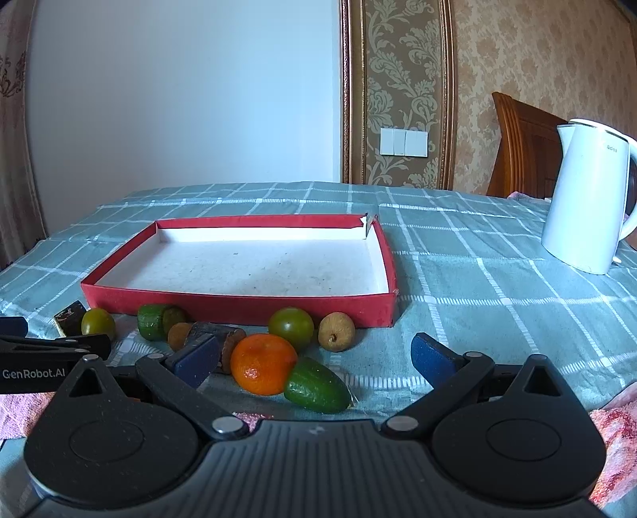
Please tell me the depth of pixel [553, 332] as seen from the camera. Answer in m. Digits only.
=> 0.218
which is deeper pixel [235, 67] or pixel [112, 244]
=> pixel [235, 67]
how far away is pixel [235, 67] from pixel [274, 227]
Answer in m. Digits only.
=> 0.727
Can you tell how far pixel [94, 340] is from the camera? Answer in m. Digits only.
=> 0.158
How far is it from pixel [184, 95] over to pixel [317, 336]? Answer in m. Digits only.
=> 0.945
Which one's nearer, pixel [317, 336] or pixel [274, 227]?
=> pixel [317, 336]
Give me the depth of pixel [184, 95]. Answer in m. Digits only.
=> 0.795
